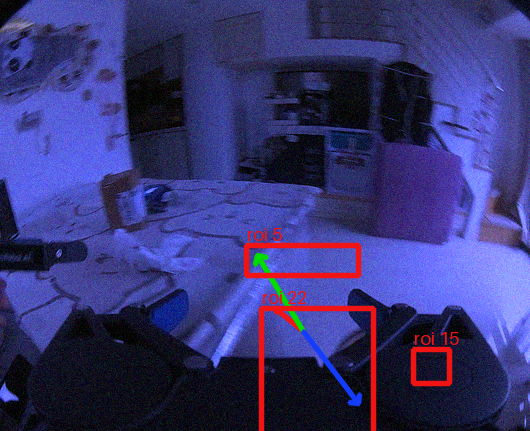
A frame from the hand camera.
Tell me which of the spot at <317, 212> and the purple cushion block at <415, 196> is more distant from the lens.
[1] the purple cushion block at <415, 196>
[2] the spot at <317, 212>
[2]
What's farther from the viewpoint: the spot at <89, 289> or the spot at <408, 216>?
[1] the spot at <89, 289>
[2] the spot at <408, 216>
[2]
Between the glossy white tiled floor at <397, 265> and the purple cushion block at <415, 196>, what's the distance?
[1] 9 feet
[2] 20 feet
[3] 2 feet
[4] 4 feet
[3]
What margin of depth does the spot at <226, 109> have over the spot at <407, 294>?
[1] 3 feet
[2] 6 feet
[1]
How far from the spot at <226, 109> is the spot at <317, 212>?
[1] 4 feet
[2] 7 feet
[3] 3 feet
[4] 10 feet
[1]
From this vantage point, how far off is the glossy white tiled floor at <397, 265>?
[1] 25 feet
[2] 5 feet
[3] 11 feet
[2]
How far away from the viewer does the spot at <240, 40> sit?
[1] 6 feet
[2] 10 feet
[1]
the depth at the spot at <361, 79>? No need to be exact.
6 feet
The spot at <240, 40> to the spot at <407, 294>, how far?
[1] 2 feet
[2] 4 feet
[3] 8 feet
[3]
